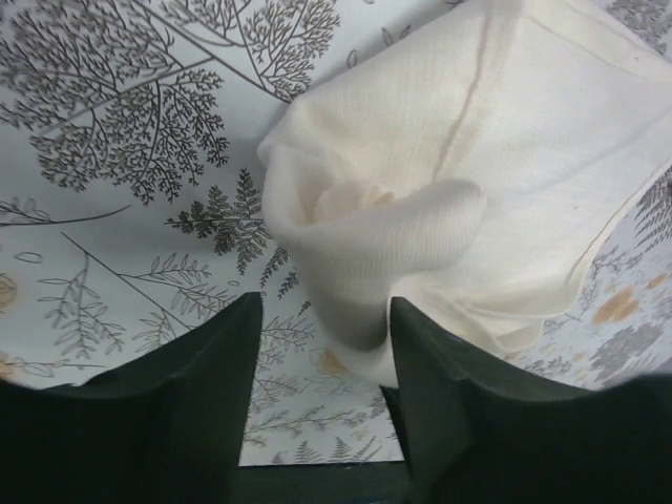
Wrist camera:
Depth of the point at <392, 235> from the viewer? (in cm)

~13.3 cm.

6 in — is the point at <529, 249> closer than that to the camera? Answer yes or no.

No.

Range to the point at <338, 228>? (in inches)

~5.1 in.

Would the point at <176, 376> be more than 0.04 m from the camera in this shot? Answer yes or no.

Yes.

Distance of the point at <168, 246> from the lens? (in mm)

~150 mm.

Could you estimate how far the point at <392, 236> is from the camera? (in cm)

~13.3 cm.

